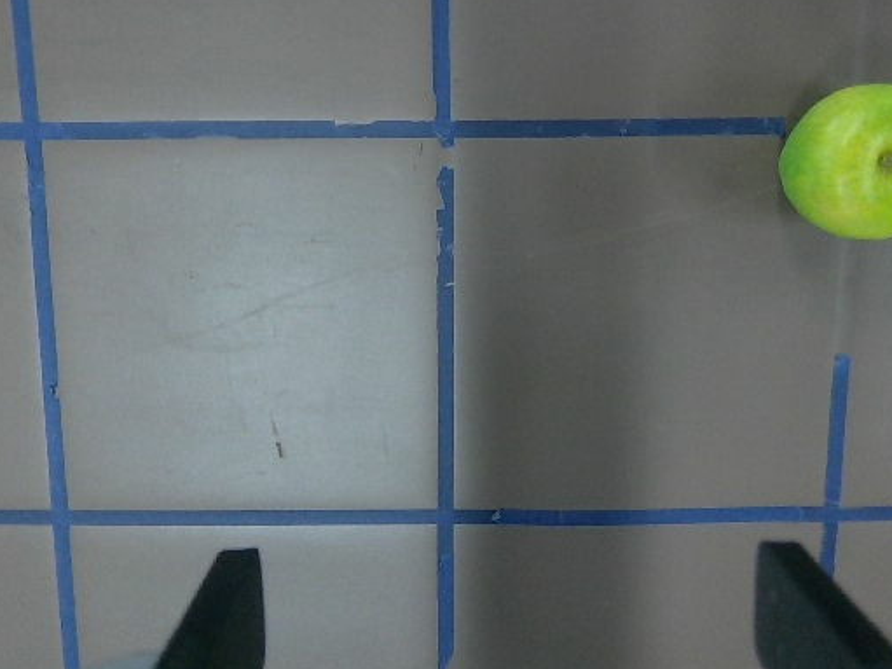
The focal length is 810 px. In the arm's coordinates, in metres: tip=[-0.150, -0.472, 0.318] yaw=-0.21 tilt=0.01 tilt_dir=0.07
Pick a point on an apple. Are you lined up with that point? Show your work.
Apple: at (868, 159)
Where the gripper would land: (463, 308)
Offset right in the picture ≈ 0.201 m
Offset up in the picture ≈ 0.082 m
Picture right, in the arm's axes = (cos(yaw), sin(yaw)) = (cos(-0.21), sin(-0.21)) = (0.978, -0.208)
Picture up, in the arm's axes = (-sin(yaw), cos(yaw)) = (0.208, 0.978)
Move = offset right * picture right + offset up * picture up = 0.201 * (0.978, -0.208) + 0.082 * (0.208, 0.978) = (0.214, 0.038) m
Target = tip + move = (-0.150, -0.472) + (0.214, 0.038) = (0.064, -0.434) m
Distance to move = sqrt(0.214^2 + 0.038^2) = 0.217 m
Lined up (within 0.02 m)? 0.217 >= 0.02, so no
